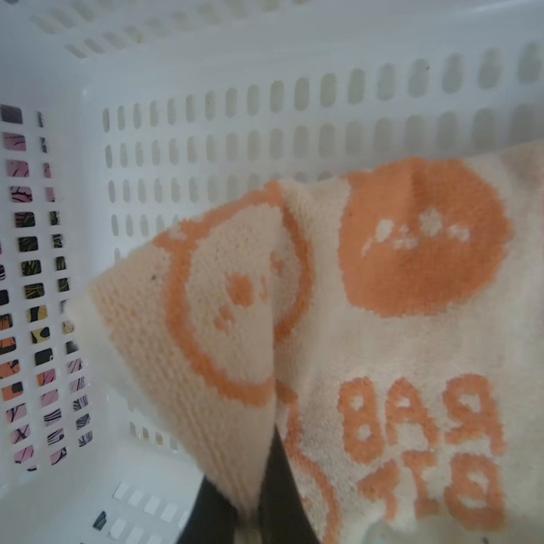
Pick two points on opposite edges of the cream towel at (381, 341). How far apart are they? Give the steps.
Actual span ≈ 10.3 cm
Edge pixels: (381, 167), (381, 519)
Span in pixels = 519 - 167 = 352 px
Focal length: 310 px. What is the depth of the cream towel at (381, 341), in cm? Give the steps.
Distance from the camera = focal length * actual span / span in pixels = 310 * 10.3 / 352 = 9.1 cm
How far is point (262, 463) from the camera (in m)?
0.064
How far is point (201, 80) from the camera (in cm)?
12.8
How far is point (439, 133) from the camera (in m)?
0.102
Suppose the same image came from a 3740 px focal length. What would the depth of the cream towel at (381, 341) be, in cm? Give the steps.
Distance from the camera = focal length * actual span / span in pixels = 3740 * 10.3 / 352 = 109.4 cm
